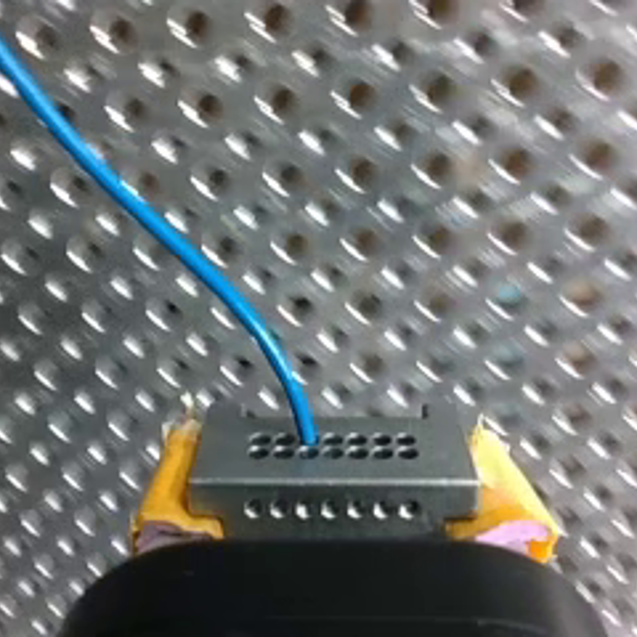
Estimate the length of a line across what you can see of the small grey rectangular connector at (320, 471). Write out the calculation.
True size ≈ 4.3 cm
Edges: (192, 471), (473, 471)
Size in the image = 473 − 192 = 281 px
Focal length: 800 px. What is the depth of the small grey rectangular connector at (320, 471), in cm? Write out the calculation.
Depth = focal length × true size / size in the image = 800 × 4.3 / 281 = 12.2 cm
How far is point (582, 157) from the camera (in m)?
0.21
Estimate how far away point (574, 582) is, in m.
0.27
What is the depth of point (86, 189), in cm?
22.5
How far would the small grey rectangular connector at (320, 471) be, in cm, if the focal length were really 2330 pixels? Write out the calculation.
Depth = focal length × true size / size in the image = 2330 × 4.3 / 281 = 35.7 cm
